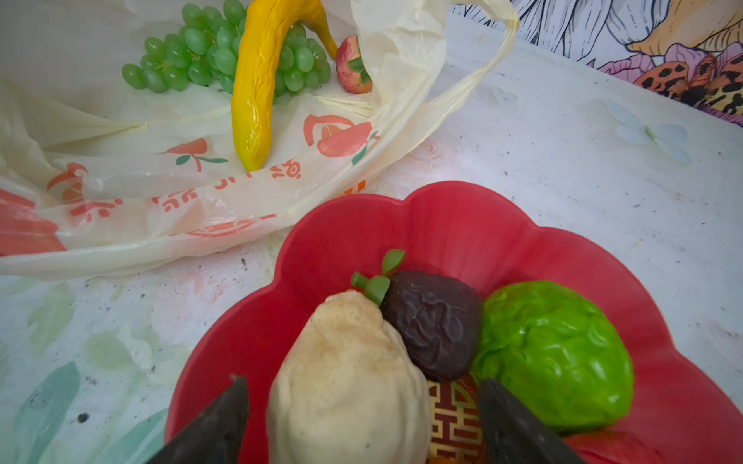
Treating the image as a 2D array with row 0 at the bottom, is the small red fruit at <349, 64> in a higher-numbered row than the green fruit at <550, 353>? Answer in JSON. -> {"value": "yes"}
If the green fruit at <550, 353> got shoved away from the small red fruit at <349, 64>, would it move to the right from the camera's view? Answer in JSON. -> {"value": "yes"}
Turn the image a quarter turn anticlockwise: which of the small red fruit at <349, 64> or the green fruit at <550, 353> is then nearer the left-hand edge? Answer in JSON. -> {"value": "the small red fruit"}
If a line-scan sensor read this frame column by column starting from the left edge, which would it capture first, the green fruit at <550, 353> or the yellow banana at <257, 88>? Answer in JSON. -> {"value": "the yellow banana"}
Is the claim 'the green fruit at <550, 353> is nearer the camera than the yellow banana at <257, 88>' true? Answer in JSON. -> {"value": "yes"}
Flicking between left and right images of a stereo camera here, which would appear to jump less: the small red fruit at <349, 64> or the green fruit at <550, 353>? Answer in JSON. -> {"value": "the small red fruit"}
